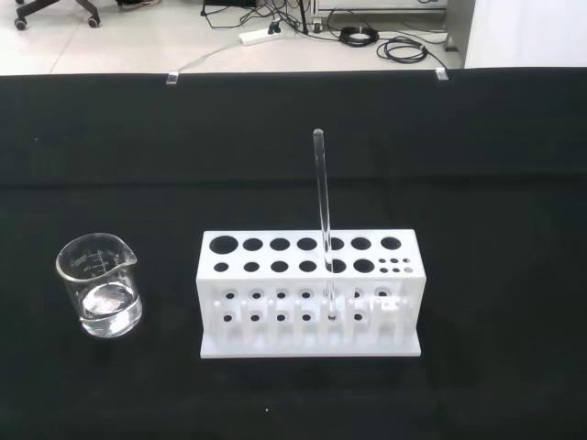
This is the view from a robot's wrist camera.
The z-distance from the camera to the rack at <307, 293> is 0.566 m.
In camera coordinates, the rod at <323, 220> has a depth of 0.524 m.
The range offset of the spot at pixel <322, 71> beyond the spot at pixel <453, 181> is 0.255 m.
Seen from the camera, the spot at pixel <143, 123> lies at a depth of 0.927 m.
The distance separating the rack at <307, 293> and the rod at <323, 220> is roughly 0.087 m.
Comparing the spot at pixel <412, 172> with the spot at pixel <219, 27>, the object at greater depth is the spot at pixel <219, 27>.
